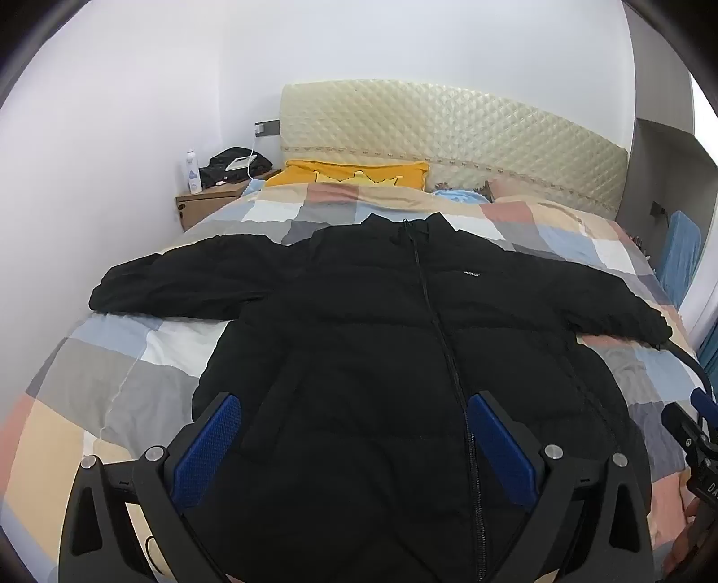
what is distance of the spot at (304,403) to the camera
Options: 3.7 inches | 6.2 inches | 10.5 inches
10.5 inches
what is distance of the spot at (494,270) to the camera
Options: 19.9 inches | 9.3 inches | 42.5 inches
19.9 inches
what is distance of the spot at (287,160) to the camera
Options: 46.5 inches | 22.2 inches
46.5 inches
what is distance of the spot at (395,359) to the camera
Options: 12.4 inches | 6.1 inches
12.4 inches
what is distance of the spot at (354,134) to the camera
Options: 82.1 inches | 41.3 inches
41.3 inches
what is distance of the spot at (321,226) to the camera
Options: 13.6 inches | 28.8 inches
28.8 inches
